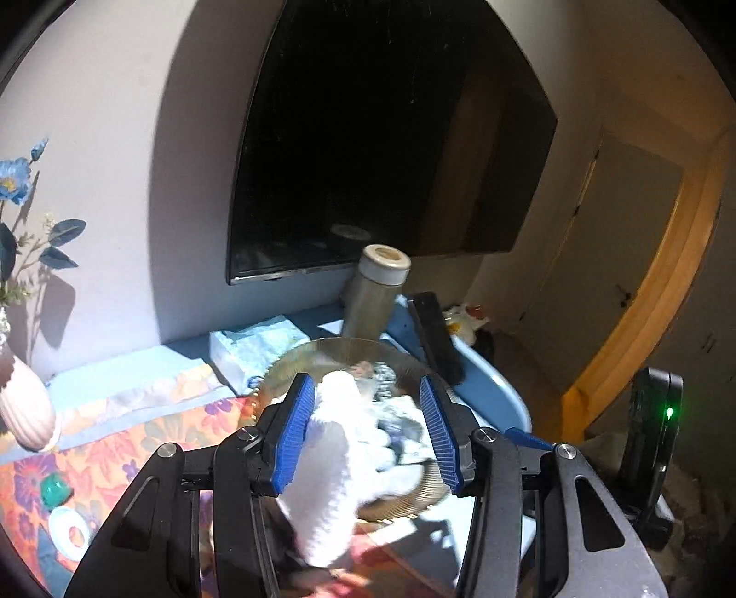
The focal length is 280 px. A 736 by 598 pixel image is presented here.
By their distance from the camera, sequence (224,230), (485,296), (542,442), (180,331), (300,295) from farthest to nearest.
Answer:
(485,296), (300,295), (180,331), (224,230), (542,442)

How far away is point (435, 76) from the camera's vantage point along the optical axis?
0.969ft

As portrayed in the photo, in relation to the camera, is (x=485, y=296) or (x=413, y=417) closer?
(x=413, y=417)

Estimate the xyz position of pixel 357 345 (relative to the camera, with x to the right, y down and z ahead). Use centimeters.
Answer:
(-1.1, 5.8, 43.2)

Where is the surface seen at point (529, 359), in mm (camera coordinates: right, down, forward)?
(1484, 466, 2215)

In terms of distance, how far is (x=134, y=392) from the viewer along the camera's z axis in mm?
286

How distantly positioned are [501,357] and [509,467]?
2358 mm

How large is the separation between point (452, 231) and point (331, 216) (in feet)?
1.065

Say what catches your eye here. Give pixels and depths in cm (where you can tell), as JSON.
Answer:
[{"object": "floral cloth", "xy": [115, 456]}, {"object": "tissue pack", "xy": [258, 350], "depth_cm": 36.0}, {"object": "vase", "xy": [23, 405]}, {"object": "white waffle-weave cloth", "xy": [331, 460]}]

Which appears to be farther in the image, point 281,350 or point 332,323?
point 332,323

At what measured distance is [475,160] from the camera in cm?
47.5

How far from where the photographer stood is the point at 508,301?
197.4 cm

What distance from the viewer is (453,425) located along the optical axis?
8.8cm

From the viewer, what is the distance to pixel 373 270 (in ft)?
1.241

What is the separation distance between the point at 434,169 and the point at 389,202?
4.15 inches

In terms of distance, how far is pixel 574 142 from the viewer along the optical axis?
1.204 metres

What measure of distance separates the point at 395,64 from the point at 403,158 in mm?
141

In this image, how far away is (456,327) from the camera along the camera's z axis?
0.998 meters
